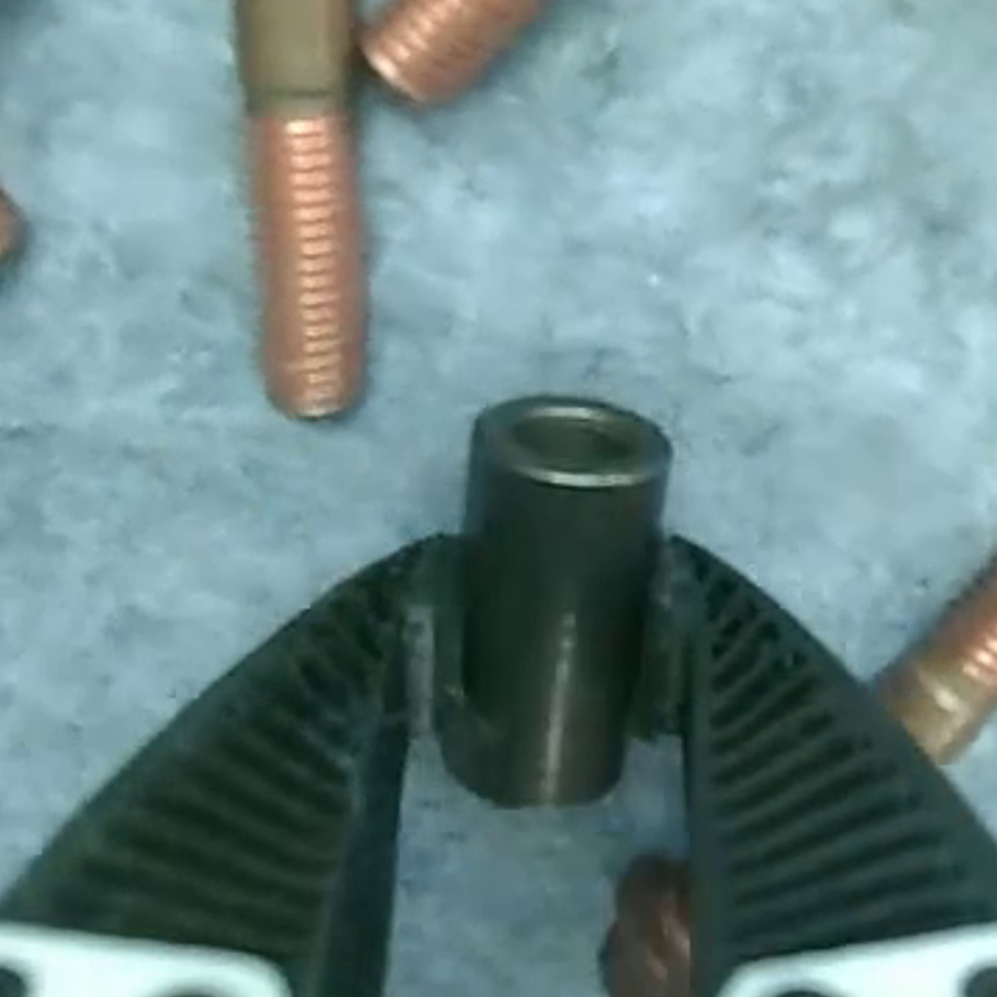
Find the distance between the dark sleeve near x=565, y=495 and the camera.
Depth: 10.1 centimetres.
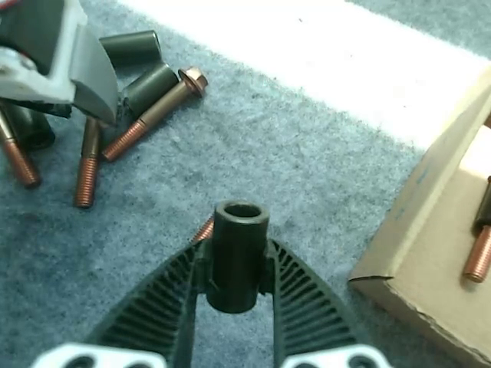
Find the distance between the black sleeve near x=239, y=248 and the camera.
Depth: 11.4 centimetres.
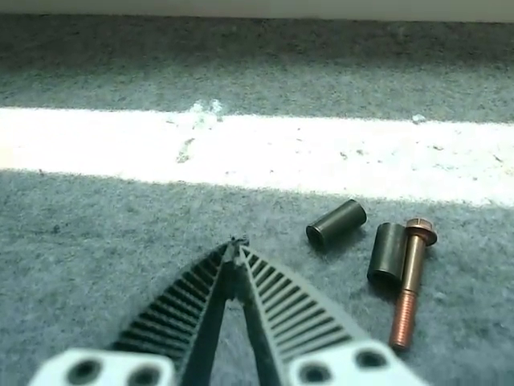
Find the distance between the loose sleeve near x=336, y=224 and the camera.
Depth: 21.3 centimetres.
